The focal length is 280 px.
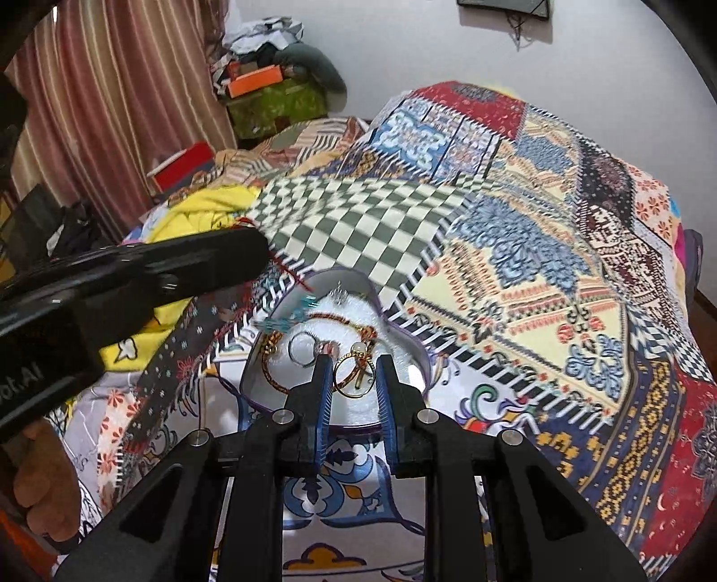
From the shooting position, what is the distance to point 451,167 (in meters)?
0.414

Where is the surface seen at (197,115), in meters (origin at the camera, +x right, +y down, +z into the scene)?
(-0.912, -1.083, 1.213)

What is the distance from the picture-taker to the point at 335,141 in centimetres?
81.8

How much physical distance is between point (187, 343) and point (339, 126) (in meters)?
0.896

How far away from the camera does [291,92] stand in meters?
1.168

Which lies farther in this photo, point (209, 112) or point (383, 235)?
point (209, 112)

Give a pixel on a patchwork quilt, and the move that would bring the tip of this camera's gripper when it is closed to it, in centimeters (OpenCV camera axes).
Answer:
(516, 278), offset (11.1, -4.9, 3.4)

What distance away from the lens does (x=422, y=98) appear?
44.3 centimetres

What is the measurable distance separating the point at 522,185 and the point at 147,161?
1800 mm

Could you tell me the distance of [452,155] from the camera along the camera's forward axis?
1.384 ft

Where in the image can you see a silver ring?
(301, 348)

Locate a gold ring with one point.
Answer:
(354, 374)

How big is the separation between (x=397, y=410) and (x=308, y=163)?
1.719 feet

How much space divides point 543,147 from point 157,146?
1.822m

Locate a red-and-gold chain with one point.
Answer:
(341,319)

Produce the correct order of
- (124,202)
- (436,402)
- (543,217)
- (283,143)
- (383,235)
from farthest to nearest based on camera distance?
(124,202) > (283,143) > (543,217) > (383,235) > (436,402)

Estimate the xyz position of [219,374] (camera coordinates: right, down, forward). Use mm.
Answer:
(-88, 53, 167)

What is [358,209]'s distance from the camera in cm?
21.8

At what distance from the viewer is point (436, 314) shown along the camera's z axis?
0.172 metres

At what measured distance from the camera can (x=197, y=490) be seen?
1.70 inches

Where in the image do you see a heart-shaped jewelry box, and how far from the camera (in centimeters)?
(402, 335), 15.1 centimeters

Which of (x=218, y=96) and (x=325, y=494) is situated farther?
(x=218, y=96)
